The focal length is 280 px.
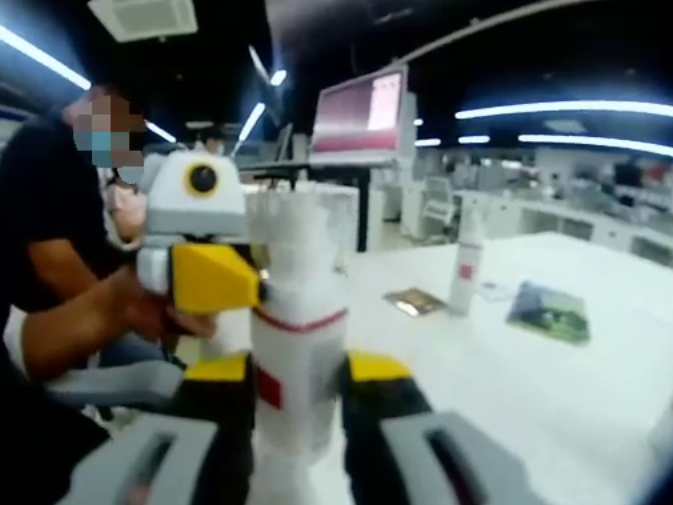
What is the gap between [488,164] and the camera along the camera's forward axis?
4367 millimetres

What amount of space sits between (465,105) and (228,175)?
5.450 m

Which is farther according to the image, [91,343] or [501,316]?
[501,316]

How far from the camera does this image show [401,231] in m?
4.030

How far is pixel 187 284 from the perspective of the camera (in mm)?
102

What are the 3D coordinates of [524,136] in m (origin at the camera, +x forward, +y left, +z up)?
(3.929, -3.529, 1.980)

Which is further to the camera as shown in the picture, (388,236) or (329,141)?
(388,236)

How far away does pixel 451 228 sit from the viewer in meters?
3.236

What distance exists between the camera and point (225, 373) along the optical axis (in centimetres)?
8.8

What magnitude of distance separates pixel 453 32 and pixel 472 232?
3.477 metres

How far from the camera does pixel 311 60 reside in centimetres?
70.0

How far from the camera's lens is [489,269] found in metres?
0.453

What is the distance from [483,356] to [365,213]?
643 millimetres

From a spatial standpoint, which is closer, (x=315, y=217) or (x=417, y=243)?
(x=315, y=217)

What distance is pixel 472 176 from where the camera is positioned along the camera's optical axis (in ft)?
15.033

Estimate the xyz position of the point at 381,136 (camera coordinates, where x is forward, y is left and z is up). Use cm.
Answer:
(61.5, -11.3, 27.1)

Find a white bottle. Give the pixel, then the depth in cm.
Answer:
(297, 343), 8.8 cm

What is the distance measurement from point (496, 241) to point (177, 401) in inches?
30.42
